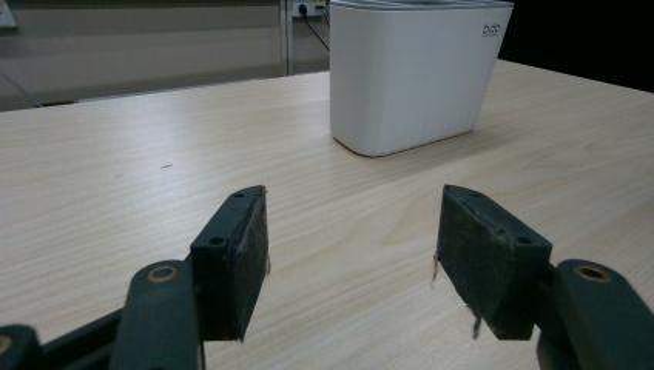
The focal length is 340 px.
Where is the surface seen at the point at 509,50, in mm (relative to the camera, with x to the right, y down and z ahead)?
(498, -369, 908)

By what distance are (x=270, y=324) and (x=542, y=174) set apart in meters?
0.242

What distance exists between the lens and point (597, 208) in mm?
230

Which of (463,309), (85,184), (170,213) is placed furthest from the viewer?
(85,184)

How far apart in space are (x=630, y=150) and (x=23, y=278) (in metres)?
0.468

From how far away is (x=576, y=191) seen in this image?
0.248 meters

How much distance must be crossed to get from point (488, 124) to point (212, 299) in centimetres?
35.8

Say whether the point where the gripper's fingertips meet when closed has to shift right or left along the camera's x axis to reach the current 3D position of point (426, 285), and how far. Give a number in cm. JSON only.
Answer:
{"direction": "right", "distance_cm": 4.0}

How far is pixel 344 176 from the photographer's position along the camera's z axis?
0.254 m

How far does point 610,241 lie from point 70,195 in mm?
345

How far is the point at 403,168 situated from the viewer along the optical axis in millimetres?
266

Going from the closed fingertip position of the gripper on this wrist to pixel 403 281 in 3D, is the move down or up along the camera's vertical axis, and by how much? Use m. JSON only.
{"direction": "down", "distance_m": 0.041}

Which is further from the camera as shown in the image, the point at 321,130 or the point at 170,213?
the point at 321,130

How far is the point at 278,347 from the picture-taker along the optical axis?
137 millimetres

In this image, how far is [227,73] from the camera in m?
1.485

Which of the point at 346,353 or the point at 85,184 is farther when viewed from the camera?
the point at 85,184

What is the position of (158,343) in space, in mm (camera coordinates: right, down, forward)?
(-25, 24, 50)

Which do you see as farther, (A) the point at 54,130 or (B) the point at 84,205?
(A) the point at 54,130

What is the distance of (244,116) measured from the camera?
34.7 cm

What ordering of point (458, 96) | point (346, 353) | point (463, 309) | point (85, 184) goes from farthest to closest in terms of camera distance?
1. point (458, 96)
2. point (85, 184)
3. point (463, 309)
4. point (346, 353)

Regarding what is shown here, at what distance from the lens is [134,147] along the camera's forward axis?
0.922 ft

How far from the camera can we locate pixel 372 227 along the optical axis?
205 millimetres

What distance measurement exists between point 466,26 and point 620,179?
0.572 ft

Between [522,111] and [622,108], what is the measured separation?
137mm

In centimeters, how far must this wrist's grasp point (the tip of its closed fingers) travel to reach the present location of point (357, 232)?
9.0

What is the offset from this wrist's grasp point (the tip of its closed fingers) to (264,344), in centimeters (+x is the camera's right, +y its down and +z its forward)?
(-3.6, 5.9, 2.5)

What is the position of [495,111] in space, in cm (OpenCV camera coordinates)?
(19.6, -8.6, 38.8)
